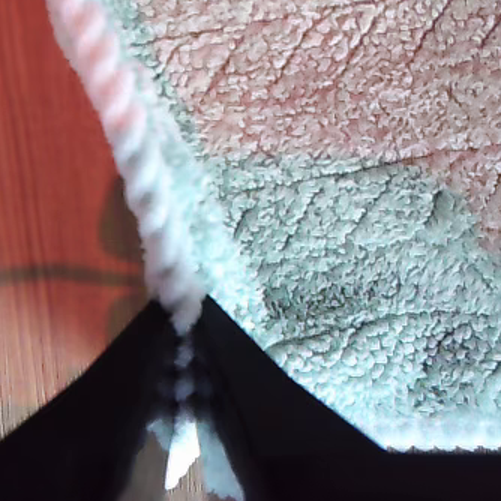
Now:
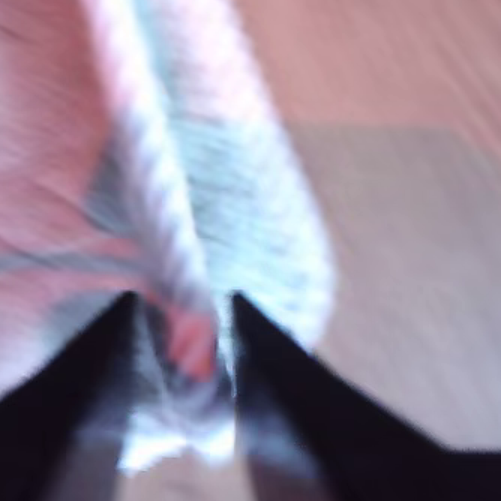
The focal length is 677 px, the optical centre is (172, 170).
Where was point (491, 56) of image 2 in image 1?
out of view
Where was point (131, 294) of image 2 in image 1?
on the gripper
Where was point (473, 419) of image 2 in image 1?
out of view
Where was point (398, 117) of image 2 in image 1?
out of view
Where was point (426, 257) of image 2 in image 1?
out of view
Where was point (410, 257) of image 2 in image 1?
out of view
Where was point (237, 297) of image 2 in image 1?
on the gripper
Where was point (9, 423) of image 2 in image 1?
on the gripper
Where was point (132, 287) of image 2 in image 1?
on the gripper
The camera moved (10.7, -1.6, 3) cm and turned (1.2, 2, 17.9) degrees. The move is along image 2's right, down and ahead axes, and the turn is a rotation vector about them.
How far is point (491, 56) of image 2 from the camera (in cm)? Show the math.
Same point in image 1: out of view, so can't triangulate
Depth by eye ≈ 16.3 cm
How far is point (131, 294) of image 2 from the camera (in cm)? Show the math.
Same point in image 1: it moves with the camera, so can't triangulate
Depth by eye ≈ 12.9 cm
